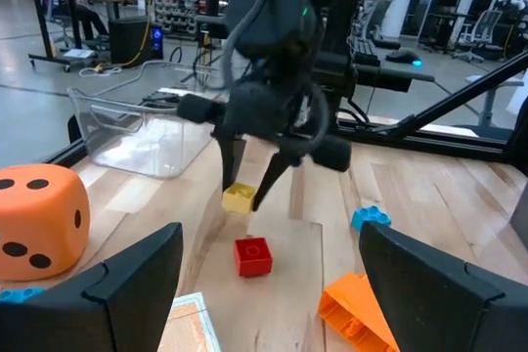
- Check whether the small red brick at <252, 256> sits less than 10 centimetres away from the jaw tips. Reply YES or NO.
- NO
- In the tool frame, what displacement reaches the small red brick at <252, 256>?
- left: 0.4 centimetres, down: 11.8 centimetres and forward: 16.3 centimetres
